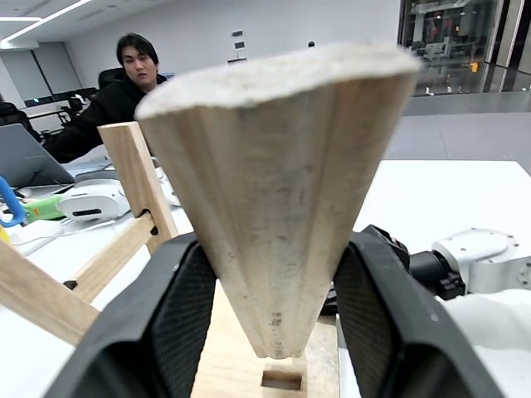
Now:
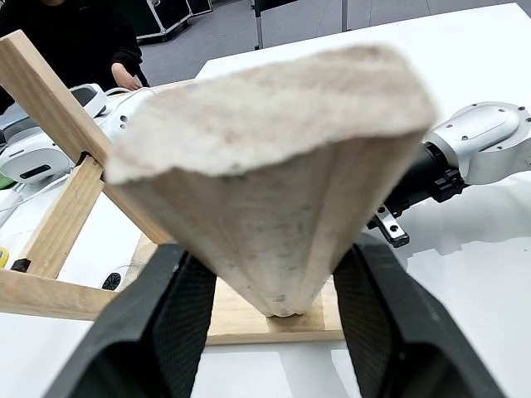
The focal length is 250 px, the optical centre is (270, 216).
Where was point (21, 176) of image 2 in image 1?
[73, 213]
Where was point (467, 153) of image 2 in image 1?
[466, 262]
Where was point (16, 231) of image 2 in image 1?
[48, 258]
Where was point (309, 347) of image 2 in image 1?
out of view
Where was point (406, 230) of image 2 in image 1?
hidden
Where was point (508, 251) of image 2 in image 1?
[509, 364]
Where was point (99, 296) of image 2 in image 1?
hidden
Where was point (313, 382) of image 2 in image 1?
out of view
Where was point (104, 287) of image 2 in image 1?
hidden
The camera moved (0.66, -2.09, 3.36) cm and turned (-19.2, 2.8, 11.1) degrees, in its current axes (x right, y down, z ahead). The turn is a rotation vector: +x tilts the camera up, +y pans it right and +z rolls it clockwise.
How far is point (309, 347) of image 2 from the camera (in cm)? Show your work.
Match in image 1: out of view, so can't triangulate
Depth ≈ 20.9 cm
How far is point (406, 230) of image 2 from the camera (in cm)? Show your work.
Match in image 1: hidden, so can't triangulate
Depth ≈ 25.1 cm
